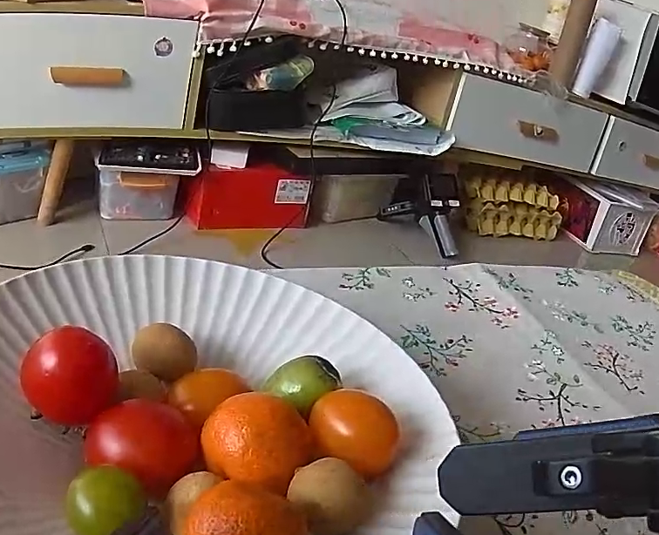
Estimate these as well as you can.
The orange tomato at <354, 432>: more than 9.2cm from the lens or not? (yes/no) yes
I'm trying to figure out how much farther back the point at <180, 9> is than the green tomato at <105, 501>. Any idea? 81.6cm
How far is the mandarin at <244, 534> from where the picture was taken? 16.8cm
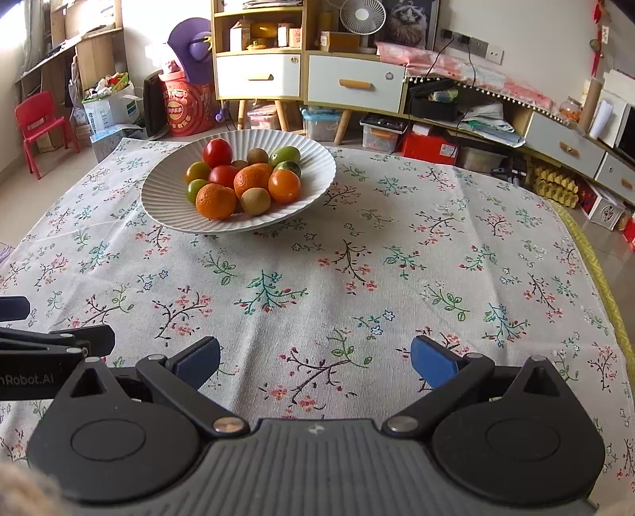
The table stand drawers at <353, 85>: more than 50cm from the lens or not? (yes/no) yes
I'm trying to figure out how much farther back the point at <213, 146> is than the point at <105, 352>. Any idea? 16.1cm
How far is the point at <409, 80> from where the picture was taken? 87.9cm
